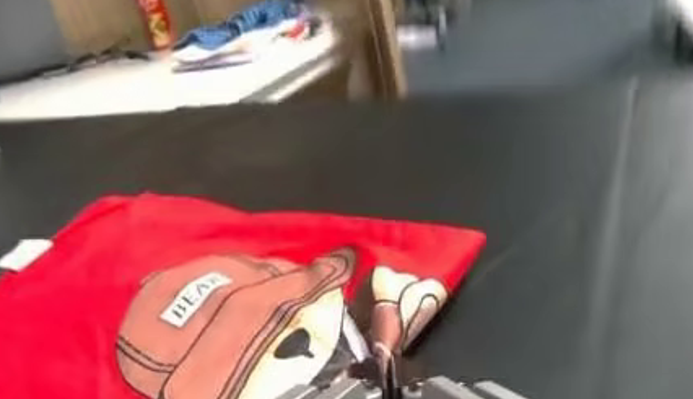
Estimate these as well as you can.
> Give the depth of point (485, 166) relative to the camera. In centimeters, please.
35.6 centimetres
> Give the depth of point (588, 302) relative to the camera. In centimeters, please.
22.8 centimetres
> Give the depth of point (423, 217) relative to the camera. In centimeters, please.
32.9 centimetres
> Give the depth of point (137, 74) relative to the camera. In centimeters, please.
122.2 centimetres
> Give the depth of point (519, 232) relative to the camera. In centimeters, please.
28.5 centimetres
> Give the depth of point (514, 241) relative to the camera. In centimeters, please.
27.9 centimetres
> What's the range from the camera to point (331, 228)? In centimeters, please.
30.4 centimetres
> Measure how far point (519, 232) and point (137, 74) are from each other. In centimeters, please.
112.9 centimetres
